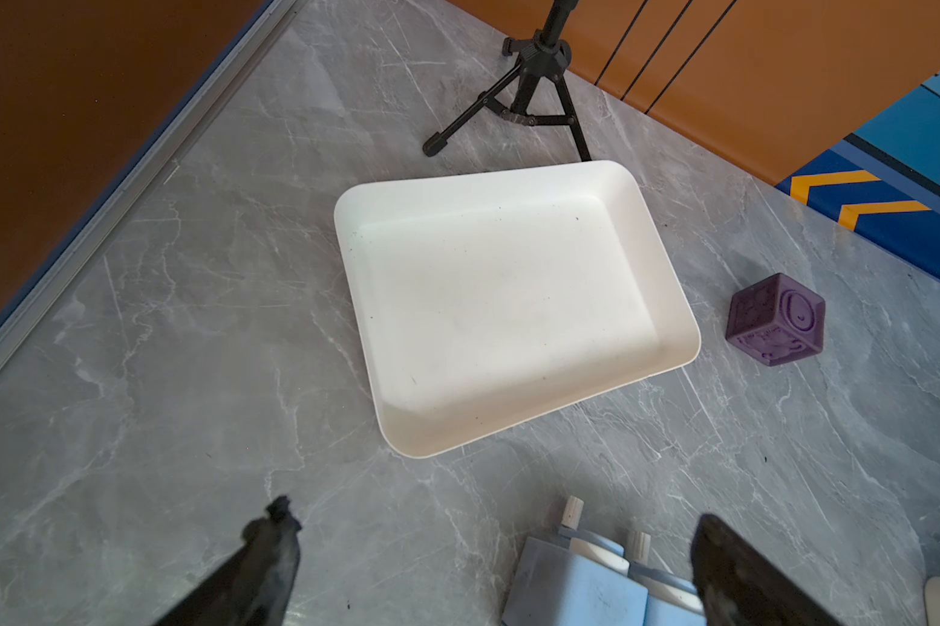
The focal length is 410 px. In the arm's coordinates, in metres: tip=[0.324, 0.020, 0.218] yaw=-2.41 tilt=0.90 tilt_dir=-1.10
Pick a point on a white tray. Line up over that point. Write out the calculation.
White tray: pixel (521, 304)
Spot straight below the gripper: (407, 504)
Error right in the picture ≈ 0.084 m
Error up in the picture ≈ 0.148 m
Picture right, in the arm's axes = (cos(yaw), sin(yaw)) = (cos(-2.41), sin(-2.41)) = (-0.744, -0.668)
Picture up, in the arm's axes = (-sin(yaw), cos(yaw)) = (0.668, -0.744)
Move = error right * picture right + error up * picture up = 0.084 * (-0.744, -0.668) + 0.148 * (0.668, -0.744) = (0.036, -0.166) m
New position = tip + move = (0.324, 0.020) + (0.036, -0.166) = (0.360, -0.146) m
Length of the move = sqrt(0.036^2 + (-0.166)^2) = 0.170 m
Lined up before the move (within 0.02 m)? 0.170 >= 0.02, so no
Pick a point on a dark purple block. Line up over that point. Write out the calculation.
Dark purple block: pixel (775, 309)
Spot straight below the gripper: (407, 504)
Error right in the picture ≈ 0.311 m
Error up in the picture ≈ 0.149 m
Picture right, in the arm's axes = (cos(yaw), sin(yaw)) = (cos(-2.41), sin(-2.41)) = (-0.744, -0.668)
Picture up, in the arm's axes = (-sin(yaw), cos(yaw)) = (0.668, -0.744)
Move = error right * picture right + error up * picture up = 0.311 * (-0.744, -0.668) + 0.149 * (0.668, -0.744) = (-0.132, -0.319) m
New position = tip + move = (0.324, 0.020) + (-0.132, -0.319) = (0.192, -0.299) m
Length of the move = sqrt((-0.132)^2 + (-0.319)^2) = 0.345 m
Lined up before the move (within 0.02 m)? 0.345 >= 0.02, so no
